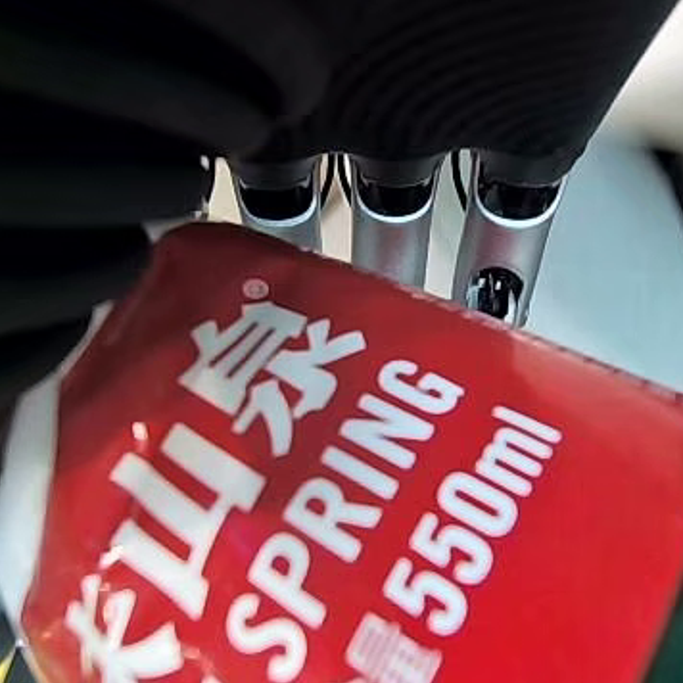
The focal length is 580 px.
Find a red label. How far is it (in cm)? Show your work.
Pixel: (371, 536)
Edges: (57, 457), (639, 679)
Size in the image = √((639 - 57)² + (679 - 457)²) = 623 px
Real size ≈ 7.2 cm
Depth = focal length × real size / size in the image = 580 × 7.2 / 623 = 6.7 cm
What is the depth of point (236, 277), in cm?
8.6
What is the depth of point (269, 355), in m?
0.08
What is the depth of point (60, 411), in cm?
7.8
